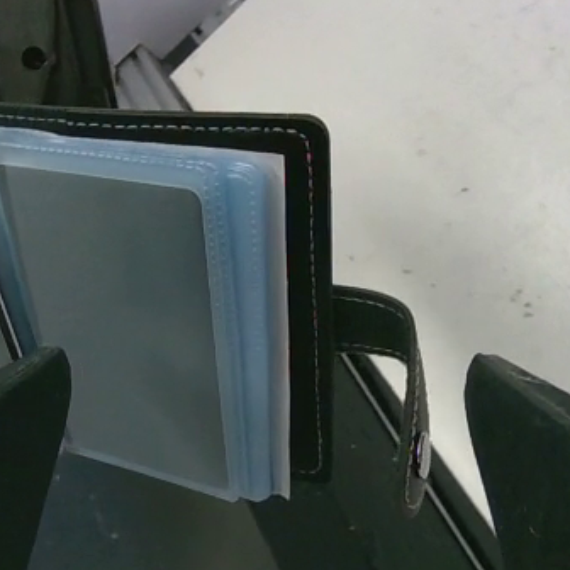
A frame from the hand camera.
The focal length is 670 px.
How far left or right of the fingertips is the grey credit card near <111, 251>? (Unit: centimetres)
left by 3.5 centimetres
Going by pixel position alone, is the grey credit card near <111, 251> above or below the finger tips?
above
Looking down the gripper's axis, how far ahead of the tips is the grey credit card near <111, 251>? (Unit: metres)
0.019 metres
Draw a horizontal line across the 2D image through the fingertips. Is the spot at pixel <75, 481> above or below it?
below
